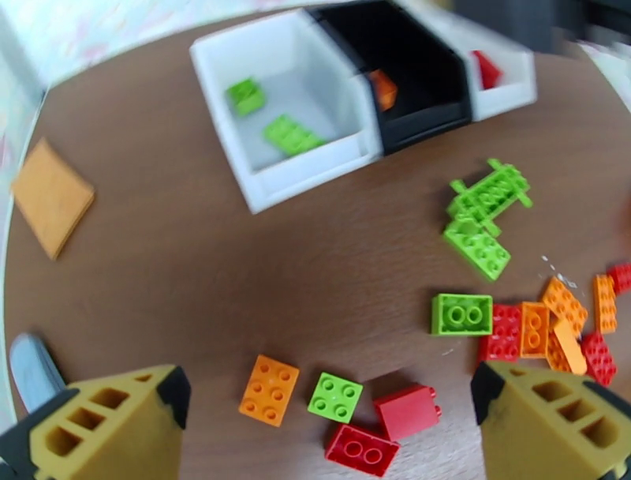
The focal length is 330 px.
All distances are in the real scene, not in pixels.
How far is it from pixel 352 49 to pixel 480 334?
1.133ft

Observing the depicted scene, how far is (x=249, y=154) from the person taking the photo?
1.013ft

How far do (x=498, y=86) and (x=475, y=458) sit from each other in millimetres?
418

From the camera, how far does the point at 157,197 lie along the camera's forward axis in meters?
0.294

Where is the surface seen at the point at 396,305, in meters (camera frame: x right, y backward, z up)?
(0.061, -0.260, -0.061)

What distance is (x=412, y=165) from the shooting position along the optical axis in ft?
1.022

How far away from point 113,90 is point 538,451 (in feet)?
1.735

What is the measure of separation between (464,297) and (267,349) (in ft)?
0.527

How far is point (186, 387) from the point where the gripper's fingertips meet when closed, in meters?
0.046

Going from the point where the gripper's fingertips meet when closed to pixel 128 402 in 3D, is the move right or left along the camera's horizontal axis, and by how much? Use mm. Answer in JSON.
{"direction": "left", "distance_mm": 49}

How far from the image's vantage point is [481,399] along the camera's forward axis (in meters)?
0.086

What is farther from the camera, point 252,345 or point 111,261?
point 111,261

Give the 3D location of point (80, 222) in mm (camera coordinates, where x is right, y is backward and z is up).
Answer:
(-262, -283, 9)

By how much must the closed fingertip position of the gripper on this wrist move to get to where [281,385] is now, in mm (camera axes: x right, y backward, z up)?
(-31, -129, -64)

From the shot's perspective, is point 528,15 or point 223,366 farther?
point 223,366

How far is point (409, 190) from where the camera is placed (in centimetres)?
30.1

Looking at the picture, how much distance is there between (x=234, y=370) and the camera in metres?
0.237

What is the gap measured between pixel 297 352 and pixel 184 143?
9.33 inches

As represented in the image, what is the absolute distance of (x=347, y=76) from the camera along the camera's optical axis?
0.249 meters

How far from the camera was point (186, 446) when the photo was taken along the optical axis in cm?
20.9

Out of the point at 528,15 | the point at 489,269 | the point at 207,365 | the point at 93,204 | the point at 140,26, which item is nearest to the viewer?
the point at 528,15

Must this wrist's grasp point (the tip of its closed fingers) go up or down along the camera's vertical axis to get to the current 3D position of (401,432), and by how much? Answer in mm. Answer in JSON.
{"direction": "down", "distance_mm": 92}

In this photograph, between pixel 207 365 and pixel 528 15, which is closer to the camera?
pixel 528 15

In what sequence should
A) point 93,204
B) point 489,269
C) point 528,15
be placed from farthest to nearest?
point 93,204, point 489,269, point 528,15

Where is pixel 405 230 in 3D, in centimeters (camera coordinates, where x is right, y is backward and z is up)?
(7.3, -28.5, 0.0)

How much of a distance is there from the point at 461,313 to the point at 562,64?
21.30 inches

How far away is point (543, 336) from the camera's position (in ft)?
0.749
